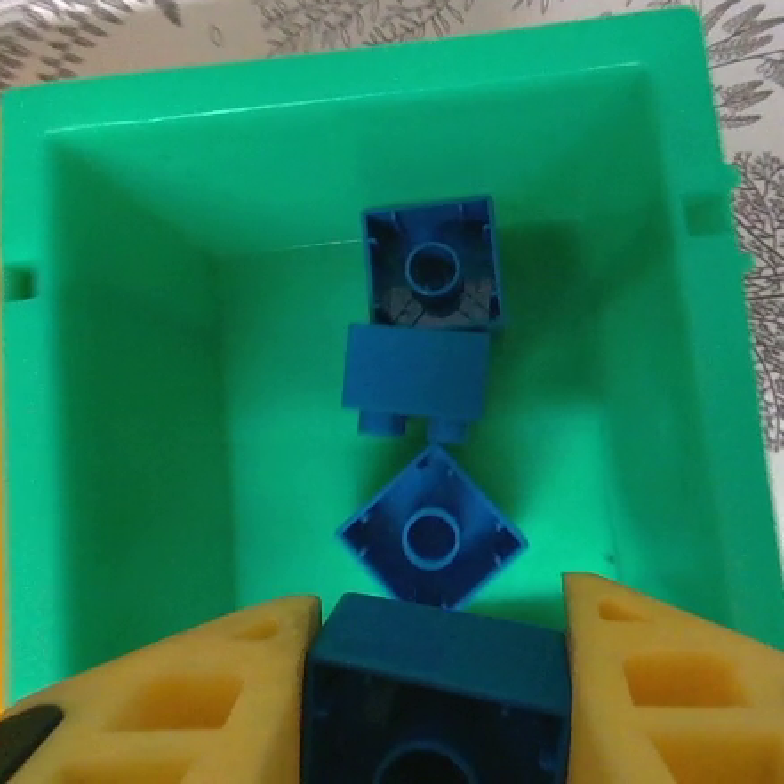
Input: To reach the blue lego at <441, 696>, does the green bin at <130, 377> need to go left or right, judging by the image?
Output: Right.
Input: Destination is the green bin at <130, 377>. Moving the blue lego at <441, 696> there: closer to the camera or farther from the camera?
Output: Farther.
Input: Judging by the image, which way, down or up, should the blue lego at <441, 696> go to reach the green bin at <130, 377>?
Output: Up.
